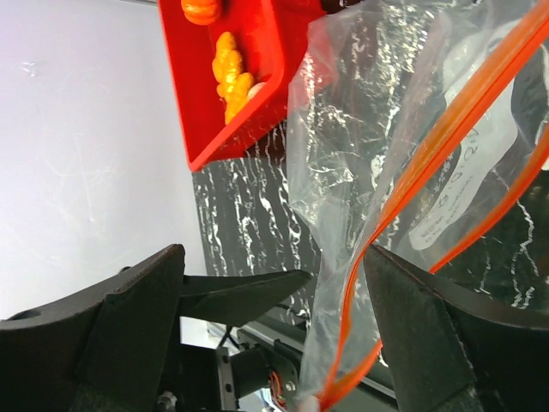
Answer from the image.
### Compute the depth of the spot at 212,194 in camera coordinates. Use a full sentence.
The distance between the lens and the spot at 212,194 is 66.5cm.

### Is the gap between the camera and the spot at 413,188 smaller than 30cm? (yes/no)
Yes

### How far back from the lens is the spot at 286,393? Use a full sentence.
From the viewpoint of this photo, the spot at 286,393 is 49.5cm away.

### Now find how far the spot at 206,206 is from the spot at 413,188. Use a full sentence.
The Euclidean distance from the spot at 413,188 to the spot at 206,206 measures 59.9cm.

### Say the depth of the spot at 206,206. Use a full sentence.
The camera is separated from the spot at 206,206 by 70.4cm.

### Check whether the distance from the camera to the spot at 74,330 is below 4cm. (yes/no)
No

